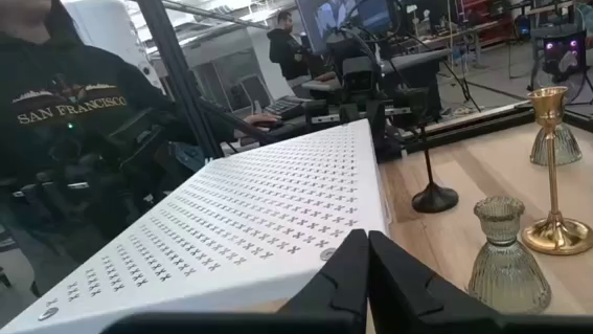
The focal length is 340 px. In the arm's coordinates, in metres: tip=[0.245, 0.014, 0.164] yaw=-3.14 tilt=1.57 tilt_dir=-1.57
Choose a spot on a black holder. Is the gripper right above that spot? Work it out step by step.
Black holder: at (435, 200)
Where the gripper would land: (388, 317)
Offset right in the image ≈ 0.094 m
Offset up in the image ≈ 0.368 m
Image right, in the arm's axes = (cos(yaw), sin(yaw)) = (cos(-3.14), sin(-3.14)) = (-1.000, -0.002)
Image up, in the arm's axes = (-sin(yaw), cos(yaw)) = (0.002, -1.000)
Move = offset right × image right + offset up × image up = 0.094 × (-1.000, -0.002) + 0.368 × (0.002, -1.000) = (-0.093, -0.368) m
Target = tip + move = (0.245, 0.014) + (-0.093, -0.368) = (0.152, -0.354) m
Distance to move = √((-0.093)² + (-0.368)²) = 0.380 m
Lined up (within 0.02 m)? 0.380 ≥ 0.02, so no
